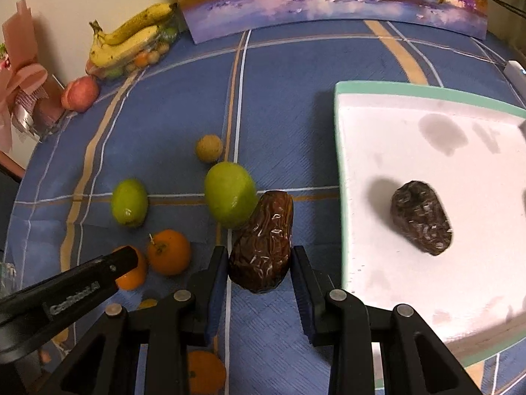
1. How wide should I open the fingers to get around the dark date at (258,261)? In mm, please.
That'd be about 28 millimetres.
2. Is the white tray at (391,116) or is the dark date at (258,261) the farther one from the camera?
The white tray.
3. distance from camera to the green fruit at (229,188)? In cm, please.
It's about 15.6 centimetres away.
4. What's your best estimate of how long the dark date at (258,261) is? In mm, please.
About 55 millimetres.
